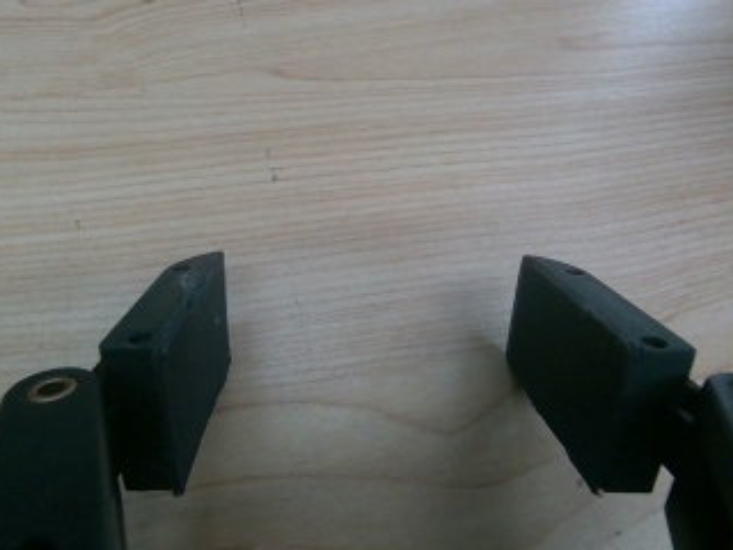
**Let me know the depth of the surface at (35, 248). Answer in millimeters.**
112mm

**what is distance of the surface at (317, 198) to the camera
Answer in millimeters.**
125mm

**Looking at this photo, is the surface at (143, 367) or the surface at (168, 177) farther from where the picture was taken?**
the surface at (168, 177)

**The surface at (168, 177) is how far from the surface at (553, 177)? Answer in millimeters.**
100mm

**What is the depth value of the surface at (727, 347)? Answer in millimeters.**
114mm

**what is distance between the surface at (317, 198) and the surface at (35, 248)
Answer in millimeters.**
69mm

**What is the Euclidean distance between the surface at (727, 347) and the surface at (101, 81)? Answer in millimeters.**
174mm

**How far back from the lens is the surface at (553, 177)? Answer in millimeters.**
134mm

